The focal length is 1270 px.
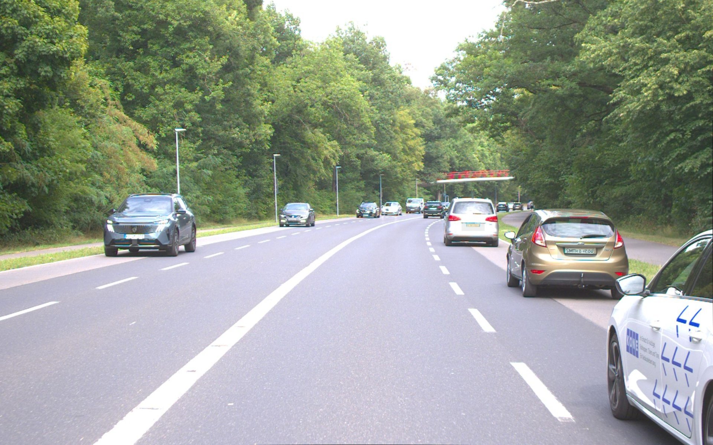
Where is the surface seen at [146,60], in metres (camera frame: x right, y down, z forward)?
(-11.99, -9.01, 73.27)

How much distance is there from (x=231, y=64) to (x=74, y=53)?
3281 cm

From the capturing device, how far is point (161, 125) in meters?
71.7

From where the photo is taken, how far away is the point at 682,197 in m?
59.1

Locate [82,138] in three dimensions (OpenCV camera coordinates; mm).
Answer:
(-10761, -3108, 50343)

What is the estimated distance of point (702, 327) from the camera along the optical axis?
700 centimetres

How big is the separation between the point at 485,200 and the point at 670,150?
6408 mm

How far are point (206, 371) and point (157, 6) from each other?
61.4m

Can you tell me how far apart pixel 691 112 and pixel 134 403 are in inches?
1491

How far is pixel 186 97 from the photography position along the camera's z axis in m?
71.3

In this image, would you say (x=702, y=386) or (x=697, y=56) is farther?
(x=697, y=56)

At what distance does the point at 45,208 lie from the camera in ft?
160

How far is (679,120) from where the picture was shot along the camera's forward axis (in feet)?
141

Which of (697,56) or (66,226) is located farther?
(66,226)

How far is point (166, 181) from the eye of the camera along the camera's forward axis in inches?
2794

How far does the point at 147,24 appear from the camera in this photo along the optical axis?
71.9 metres

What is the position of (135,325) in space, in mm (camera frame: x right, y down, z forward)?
(-2687, 1311, 15643)

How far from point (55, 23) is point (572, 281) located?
23984 mm

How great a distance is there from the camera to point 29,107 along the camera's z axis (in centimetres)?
3902

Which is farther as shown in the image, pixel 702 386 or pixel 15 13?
pixel 15 13

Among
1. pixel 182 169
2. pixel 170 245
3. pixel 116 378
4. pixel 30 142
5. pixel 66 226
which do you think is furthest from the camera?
pixel 182 169

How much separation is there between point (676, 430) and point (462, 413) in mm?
2275

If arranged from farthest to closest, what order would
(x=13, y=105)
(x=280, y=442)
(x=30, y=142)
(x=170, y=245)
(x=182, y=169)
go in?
1. (x=182, y=169)
2. (x=30, y=142)
3. (x=13, y=105)
4. (x=170, y=245)
5. (x=280, y=442)
